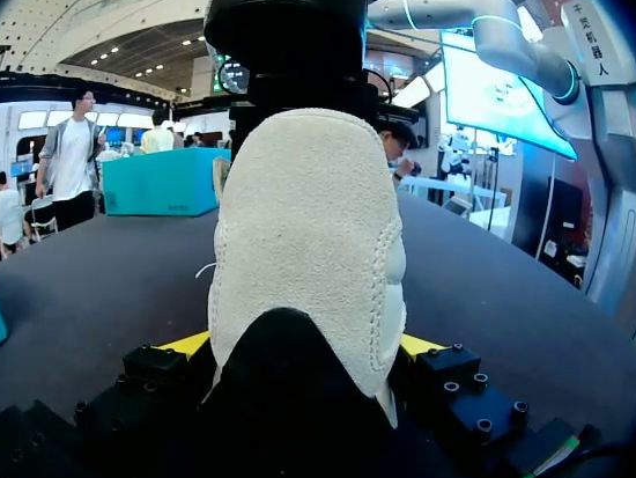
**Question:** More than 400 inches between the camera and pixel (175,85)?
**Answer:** Nope.

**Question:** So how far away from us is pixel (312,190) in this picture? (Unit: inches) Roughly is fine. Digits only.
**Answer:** 3

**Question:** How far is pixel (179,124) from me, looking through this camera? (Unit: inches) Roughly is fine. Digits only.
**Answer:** 224

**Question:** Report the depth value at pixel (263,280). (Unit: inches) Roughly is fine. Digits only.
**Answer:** 3

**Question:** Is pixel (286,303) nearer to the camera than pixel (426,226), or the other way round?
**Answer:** pixel (286,303)

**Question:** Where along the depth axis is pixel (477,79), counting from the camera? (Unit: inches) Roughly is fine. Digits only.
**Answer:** 40

